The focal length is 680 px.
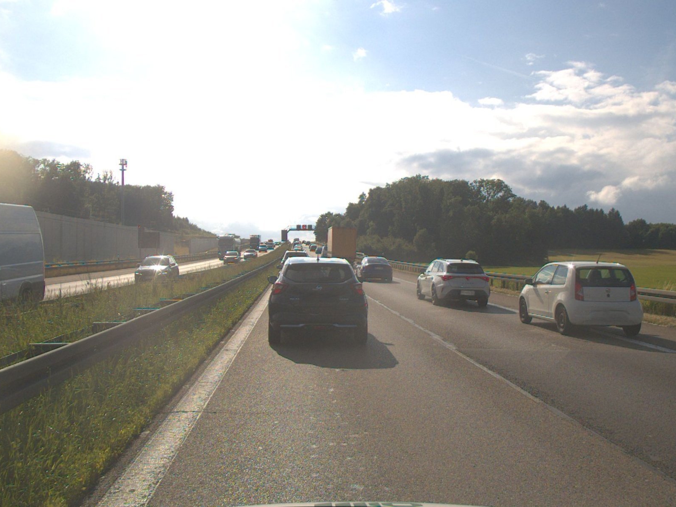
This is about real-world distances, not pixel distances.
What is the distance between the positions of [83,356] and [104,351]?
692 mm

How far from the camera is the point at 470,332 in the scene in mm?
14066

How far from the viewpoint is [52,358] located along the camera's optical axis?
5445 mm

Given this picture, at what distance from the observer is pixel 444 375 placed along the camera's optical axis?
350 inches

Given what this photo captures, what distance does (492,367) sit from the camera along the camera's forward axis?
9613mm

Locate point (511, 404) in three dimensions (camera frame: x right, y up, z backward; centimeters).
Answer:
(183, -153, -723)

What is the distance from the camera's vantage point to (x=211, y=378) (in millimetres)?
8523

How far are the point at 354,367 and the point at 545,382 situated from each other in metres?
2.56

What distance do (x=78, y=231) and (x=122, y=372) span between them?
248 feet

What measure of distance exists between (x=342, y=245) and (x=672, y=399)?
63421mm

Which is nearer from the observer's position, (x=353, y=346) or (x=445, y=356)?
(x=445, y=356)

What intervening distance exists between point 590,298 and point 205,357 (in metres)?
8.00

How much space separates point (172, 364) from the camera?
8.34 m

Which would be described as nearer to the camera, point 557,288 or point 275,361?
point 275,361

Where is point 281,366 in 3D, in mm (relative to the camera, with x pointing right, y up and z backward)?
(-795, -1503, -9546)

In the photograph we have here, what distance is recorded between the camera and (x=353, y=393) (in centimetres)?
757

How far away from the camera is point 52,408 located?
17.8 ft

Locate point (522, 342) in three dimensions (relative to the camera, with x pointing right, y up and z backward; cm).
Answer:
(347, -159, -1287)

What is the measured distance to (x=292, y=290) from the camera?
11460mm

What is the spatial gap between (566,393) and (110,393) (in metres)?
4.88

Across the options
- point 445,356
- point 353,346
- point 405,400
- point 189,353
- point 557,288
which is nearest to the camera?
point 405,400

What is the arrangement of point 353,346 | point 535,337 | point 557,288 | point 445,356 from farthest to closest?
1. point 557,288
2. point 535,337
3. point 353,346
4. point 445,356

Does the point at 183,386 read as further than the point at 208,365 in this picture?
No
